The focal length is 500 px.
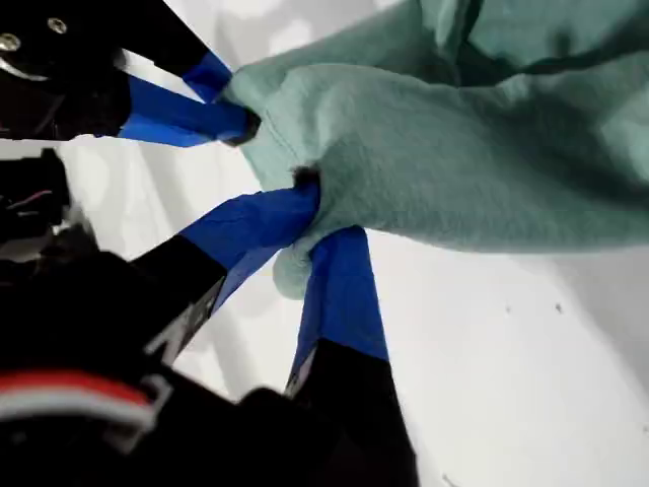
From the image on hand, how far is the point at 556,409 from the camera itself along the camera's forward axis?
256 millimetres

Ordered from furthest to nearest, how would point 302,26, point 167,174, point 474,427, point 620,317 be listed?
point 167,174
point 302,26
point 474,427
point 620,317

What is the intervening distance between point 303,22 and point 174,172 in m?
0.244

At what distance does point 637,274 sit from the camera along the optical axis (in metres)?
0.222

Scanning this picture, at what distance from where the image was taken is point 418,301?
0.313 metres

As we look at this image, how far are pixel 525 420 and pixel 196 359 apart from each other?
375 millimetres

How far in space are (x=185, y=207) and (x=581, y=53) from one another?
415mm

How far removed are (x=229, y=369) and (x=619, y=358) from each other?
358 millimetres

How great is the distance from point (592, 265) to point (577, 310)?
24mm

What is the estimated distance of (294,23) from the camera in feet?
1.233

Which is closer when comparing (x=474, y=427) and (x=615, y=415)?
(x=615, y=415)

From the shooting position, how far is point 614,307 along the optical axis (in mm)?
231

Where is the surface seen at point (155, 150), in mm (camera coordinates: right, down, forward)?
(-190, -107, 573)

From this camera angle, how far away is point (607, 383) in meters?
0.236

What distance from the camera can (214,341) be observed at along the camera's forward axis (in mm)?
514

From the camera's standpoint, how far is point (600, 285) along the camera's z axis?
0.767ft

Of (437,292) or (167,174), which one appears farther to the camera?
(167,174)

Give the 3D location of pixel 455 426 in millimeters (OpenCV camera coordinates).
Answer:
(81, 110, 301)

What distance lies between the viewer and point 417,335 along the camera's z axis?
316mm

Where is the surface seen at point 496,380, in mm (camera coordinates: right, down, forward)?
(97, 77, 279)

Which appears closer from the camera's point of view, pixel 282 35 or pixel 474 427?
pixel 474 427

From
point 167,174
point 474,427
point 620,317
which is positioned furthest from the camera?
point 167,174

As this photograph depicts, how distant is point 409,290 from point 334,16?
195mm
